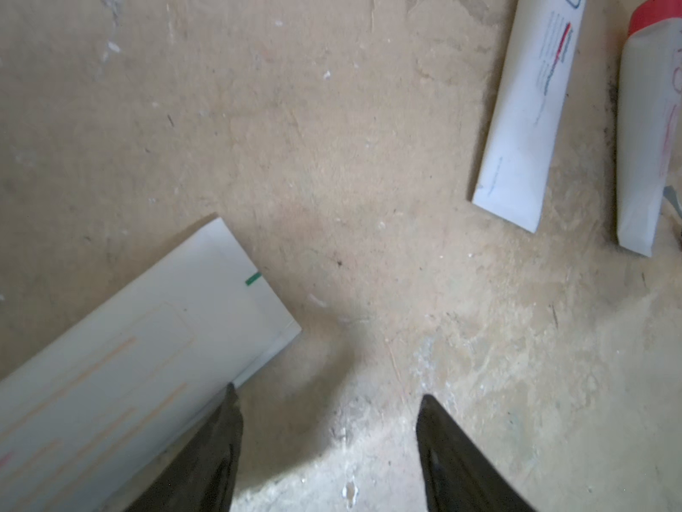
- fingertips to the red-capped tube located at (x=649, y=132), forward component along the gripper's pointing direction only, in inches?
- Around 5.4 in to go.
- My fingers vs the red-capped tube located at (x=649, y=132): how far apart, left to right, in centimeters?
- About 20.6 cm to the right.
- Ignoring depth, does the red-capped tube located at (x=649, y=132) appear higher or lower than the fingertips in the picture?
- In the picture, the red-capped tube located at (x=649, y=132) appears higher than the fingertips.
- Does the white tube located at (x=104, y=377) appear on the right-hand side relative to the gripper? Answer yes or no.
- no
